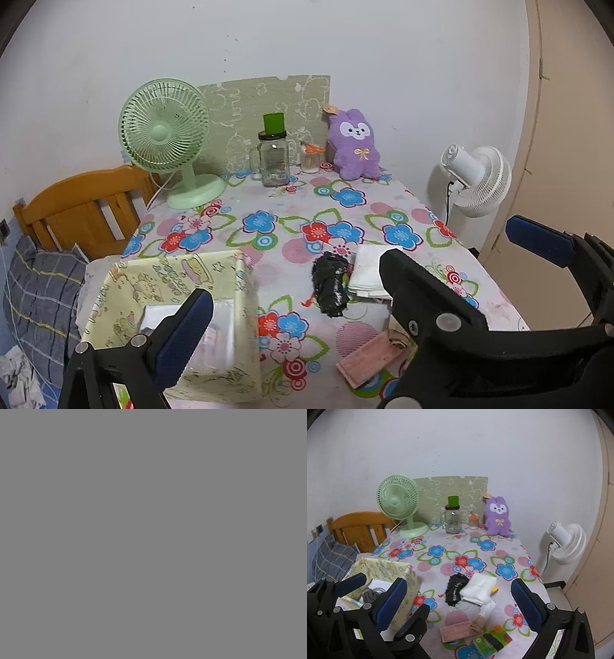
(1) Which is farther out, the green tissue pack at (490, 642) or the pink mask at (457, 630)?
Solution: pink mask
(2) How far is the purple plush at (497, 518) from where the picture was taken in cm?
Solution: 61
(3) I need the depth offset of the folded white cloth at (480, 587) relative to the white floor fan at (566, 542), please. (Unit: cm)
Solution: -28
